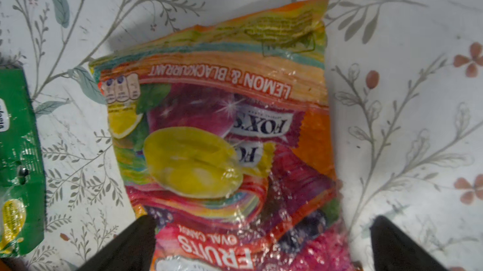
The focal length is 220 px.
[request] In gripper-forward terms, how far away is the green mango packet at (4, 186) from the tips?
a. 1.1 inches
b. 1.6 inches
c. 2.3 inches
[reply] c. 2.3 inches
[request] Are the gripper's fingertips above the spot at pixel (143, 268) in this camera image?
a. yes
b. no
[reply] a. yes
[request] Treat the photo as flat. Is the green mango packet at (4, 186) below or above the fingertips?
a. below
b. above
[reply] b. above
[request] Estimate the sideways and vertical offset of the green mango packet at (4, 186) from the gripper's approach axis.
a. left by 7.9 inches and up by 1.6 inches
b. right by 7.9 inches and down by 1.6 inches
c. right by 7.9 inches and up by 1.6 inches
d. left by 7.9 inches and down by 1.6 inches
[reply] d. left by 7.9 inches and down by 1.6 inches
